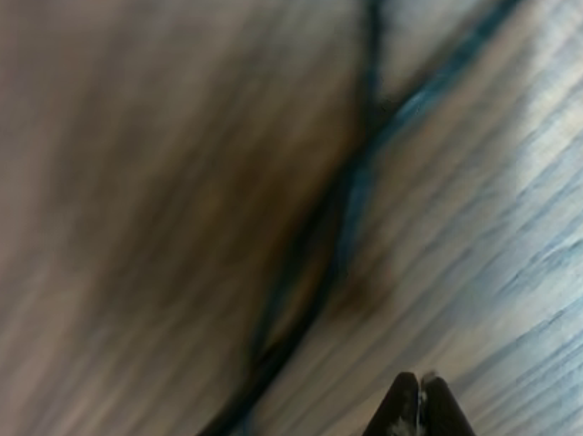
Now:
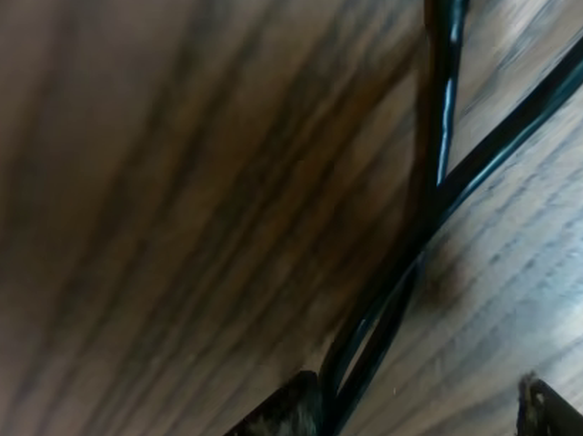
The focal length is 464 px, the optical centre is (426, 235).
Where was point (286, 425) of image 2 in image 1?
on the gripper
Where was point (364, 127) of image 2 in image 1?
[296, 109]
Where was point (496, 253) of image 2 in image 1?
[430, 241]
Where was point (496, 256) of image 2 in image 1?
[430, 245]
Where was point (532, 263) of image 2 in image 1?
[470, 252]
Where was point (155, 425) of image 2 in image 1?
[103, 403]
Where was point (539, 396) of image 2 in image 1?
on the gripper
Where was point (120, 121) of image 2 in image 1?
[70, 99]
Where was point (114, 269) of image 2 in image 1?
[65, 242]
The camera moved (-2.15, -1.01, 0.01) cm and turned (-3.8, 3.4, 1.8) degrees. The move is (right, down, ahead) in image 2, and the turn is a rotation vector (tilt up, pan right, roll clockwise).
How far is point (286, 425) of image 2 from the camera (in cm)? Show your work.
Match in image 1: it moves with the camera, so can't triangulate
Depth by eye ≈ 7.2 cm
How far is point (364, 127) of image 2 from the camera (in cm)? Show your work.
Match in image 1: (296, 109)
Lens distortion: small
Without the rotation = (296, 109) rotated by (3.8, -3.4, -1.8) degrees = (258, 77)
Shift in x = 258 - 364 = -106 px
Pixels from centre = 258 - 426 = -168 px
Depth = (focal length · move right - pixels from centre · move ahead) / shift = (464 · (-2.15) - (-168) · 0.01) / (-106) = (-997.6 - (-1.68)) / (-106) = -995.92 / (-106) = 9.4 cm
